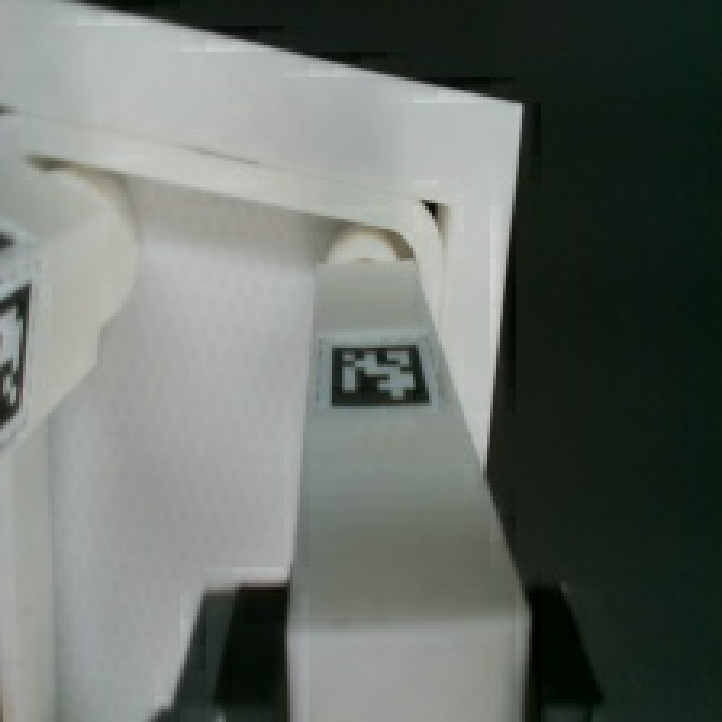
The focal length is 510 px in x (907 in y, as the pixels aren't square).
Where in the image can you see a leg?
(394, 452)

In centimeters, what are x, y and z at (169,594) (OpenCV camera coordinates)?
(-8.4, 5.7, 21.8)

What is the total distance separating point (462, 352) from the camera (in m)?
0.175

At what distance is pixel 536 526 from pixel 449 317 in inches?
3.11

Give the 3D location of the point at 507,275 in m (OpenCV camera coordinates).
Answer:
(0.056, -0.018, 0.200)

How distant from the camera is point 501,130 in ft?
0.539

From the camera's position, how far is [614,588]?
222 millimetres

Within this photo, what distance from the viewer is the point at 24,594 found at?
21.0 cm

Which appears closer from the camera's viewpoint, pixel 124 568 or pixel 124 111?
pixel 124 111

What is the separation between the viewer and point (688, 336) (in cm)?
20.6

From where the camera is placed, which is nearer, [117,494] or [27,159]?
[27,159]

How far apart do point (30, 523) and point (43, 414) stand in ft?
0.268

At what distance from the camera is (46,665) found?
22.1cm

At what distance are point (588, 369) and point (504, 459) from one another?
0.128 ft

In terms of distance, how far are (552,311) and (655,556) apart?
7.9 centimetres

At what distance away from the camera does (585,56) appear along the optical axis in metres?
0.189

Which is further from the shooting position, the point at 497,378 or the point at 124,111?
the point at 497,378

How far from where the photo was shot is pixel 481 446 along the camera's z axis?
0.181m
